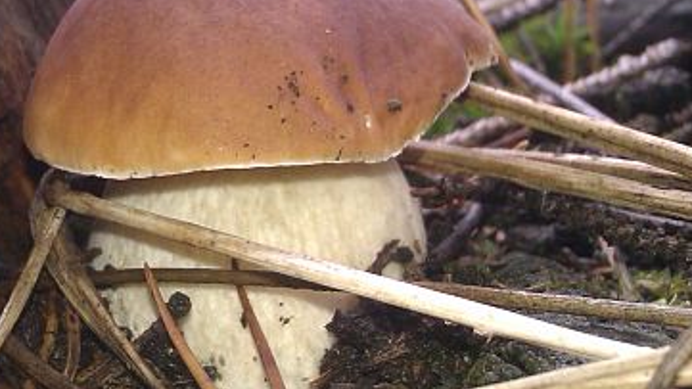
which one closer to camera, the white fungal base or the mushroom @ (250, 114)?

Comparing the white fungal base and the mushroom @ (250, 114), the smaller distance from the camera belongs to the mushroom.

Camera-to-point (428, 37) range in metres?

Point (428, 37) sits 0.239 m from the camera.

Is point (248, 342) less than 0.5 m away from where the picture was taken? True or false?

true

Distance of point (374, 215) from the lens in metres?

From the viewpoint of this photo, point (374, 215) is 0.260 m away.

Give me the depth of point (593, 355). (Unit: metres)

The camera sees point (593, 355) at a depth of 0.185 m.

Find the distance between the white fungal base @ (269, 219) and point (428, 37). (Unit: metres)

Straight-line distance, the white fungal base @ (269, 219) to point (428, 37): 0.053 m.

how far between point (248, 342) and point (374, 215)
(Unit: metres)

The Euclidean distance from point (248, 342) to point (374, 215) measures 0.041 m.

